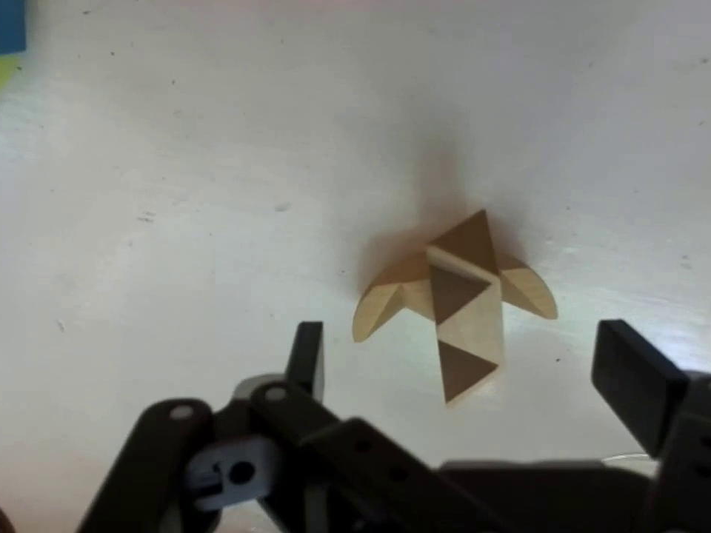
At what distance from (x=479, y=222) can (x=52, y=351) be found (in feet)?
0.611

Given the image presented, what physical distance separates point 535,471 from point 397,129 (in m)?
0.122

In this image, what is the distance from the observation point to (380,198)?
195 mm

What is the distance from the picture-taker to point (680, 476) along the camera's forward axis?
0.083m

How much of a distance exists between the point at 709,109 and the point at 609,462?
160 mm

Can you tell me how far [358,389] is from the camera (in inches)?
9.35

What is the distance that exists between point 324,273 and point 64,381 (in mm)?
130

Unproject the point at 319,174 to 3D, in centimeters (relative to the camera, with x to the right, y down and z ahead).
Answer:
(-1.3, -3.3, 19.2)

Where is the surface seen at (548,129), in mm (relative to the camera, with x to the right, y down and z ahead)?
(64, -46, 181)

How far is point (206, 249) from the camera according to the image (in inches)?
8.19

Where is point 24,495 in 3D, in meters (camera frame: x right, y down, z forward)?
(-0.169, 0.117, 0.278)

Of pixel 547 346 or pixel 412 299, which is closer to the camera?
pixel 412 299

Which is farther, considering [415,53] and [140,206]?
[140,206]

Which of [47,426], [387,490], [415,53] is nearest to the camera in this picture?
[387,490]

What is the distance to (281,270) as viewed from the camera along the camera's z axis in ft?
0.692

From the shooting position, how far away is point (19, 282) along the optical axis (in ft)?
0.715

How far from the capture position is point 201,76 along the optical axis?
17.8cm

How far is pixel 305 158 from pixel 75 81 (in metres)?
0.079

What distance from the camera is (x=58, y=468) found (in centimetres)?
26.8

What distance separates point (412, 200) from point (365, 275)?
0.035 meters

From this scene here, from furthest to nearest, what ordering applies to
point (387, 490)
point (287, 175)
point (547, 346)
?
1. point (547, 346)
2. point (287, 175)
3. point (387, 490)

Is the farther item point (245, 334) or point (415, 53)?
point (245, 334)

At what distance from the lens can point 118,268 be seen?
0.700 ft
